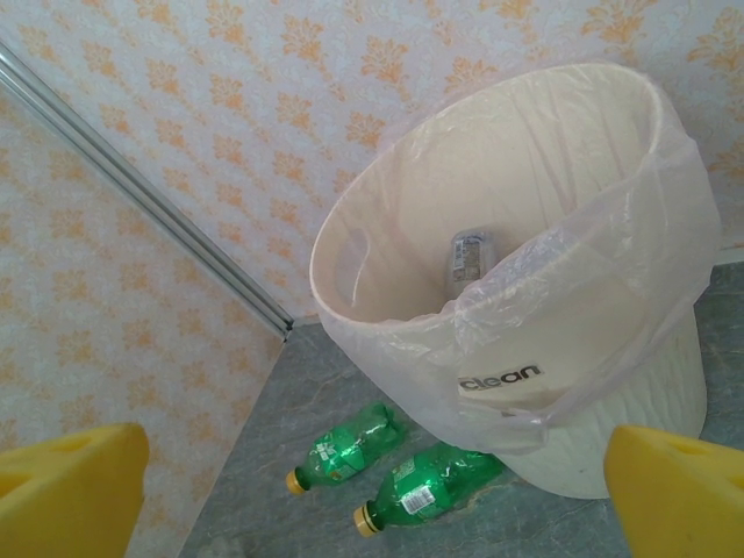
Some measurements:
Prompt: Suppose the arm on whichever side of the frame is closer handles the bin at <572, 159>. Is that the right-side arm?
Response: yes

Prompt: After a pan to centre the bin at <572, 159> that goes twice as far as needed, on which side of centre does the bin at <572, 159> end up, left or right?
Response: left

